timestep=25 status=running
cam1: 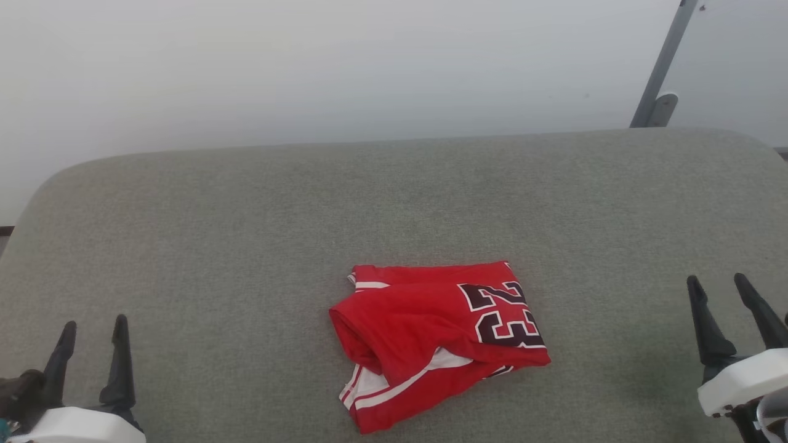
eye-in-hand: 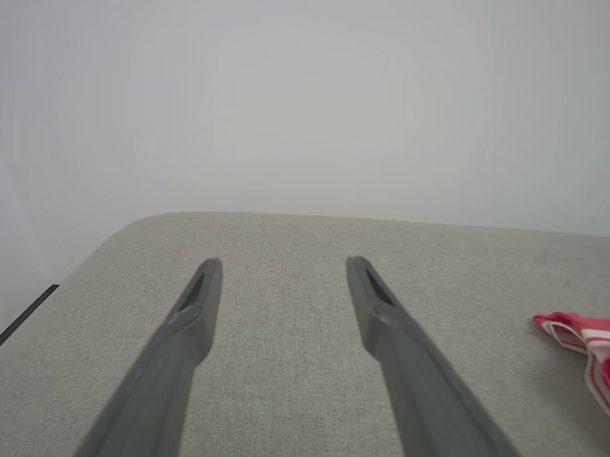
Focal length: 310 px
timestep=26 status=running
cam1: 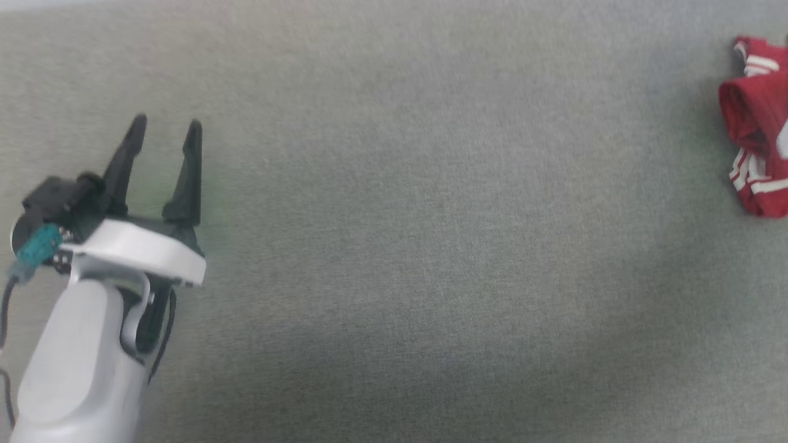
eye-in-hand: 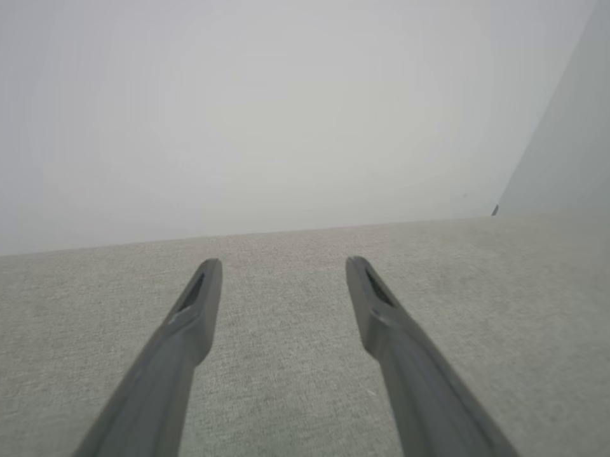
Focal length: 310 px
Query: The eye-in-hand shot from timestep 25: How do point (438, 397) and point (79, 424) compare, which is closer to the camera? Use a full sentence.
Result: In the comparison between point (438, 397) and point (79, 424), the closer to the camera is point (438, 397).
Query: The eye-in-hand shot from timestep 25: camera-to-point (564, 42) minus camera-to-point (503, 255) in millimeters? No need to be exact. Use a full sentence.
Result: Point (564, 42) is more remote from the camera than point (503, 255) by 113 millimeters.
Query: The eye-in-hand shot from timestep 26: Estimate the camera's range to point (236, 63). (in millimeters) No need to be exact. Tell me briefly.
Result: The scene depth at point (236, 63) is 346 millimeters.
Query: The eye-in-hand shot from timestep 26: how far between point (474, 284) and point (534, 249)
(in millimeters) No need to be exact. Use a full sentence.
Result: The segment joining point (474, 284) and point (534, 249) has a length of 112 millimeters.
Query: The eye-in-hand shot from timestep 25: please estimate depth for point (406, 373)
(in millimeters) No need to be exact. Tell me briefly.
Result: Point (406, 373) has a depth from the camera of 71 millimeters.
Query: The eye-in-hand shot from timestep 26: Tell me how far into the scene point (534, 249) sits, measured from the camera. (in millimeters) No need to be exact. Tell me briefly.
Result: Point (534, 249) lies at roughly 332 millimeters from the camera.
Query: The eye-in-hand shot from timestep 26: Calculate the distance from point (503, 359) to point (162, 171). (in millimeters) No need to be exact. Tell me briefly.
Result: Going straight from point (503, 359) to point (162, 171) covers 394 millimeters.
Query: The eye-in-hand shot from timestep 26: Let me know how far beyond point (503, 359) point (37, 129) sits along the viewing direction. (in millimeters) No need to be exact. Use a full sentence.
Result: The depth gap between point (503, 359) and the farther point (37, 129) is 89 millimeters.
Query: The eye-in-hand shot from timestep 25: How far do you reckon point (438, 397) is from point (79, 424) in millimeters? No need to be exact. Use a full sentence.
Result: In the real scene, point (438, 397) and point (79, 424) are separated by 255 millimeters, point to point.
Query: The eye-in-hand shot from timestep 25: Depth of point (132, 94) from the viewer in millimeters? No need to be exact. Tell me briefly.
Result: Measured from the camera, point (132, 94) is 503 millimeters away.
